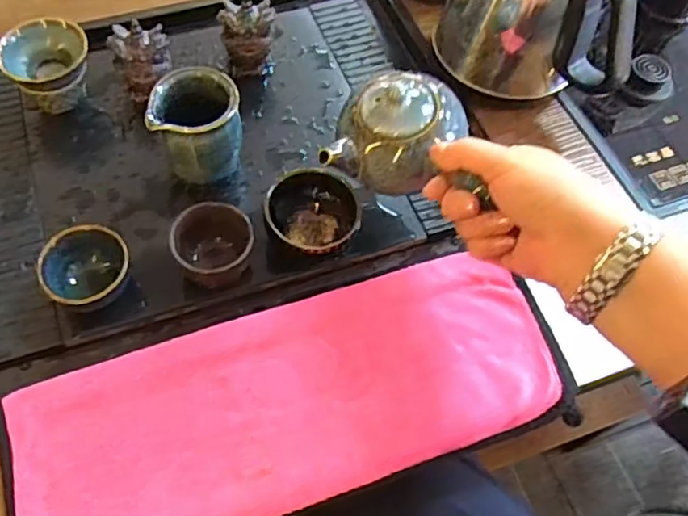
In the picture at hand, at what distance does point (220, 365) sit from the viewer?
432 millimetres

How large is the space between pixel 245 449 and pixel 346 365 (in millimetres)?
90

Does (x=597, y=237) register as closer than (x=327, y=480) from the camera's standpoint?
Yes

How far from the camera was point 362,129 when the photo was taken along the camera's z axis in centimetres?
43.9

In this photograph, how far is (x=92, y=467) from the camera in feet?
1.281

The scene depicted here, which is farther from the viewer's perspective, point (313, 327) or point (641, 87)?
point (641, 87)

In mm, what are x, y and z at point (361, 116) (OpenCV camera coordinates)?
(12, -100, 439)

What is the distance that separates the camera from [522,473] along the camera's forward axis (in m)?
0.948

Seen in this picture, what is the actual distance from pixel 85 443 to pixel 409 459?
215 mm

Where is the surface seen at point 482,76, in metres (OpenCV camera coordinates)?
(0.126, -0.166, 0.575)

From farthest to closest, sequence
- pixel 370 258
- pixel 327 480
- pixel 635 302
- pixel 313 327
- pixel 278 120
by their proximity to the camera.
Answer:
1. pixel 278 120
2. pixel 370 258
3. pixel 313 327
4. pixel 327 480
5. pixel 635 302

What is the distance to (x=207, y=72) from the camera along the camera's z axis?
476 millimetres

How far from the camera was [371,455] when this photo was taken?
0.415 meters

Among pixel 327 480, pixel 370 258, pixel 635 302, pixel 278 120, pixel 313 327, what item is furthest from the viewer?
pixel 278 120

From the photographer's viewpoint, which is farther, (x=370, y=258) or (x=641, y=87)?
(x=641, y=87)

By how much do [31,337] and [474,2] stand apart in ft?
1.500

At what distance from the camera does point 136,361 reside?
0.428 m

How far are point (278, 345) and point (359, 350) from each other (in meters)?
0.058

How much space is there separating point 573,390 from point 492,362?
5.9cm

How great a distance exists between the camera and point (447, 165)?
1.306 ft

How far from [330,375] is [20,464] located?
0.209 meters

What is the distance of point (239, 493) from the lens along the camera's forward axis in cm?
39.5

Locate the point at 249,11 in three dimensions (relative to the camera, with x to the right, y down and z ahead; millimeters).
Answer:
(-84, -218, 547)
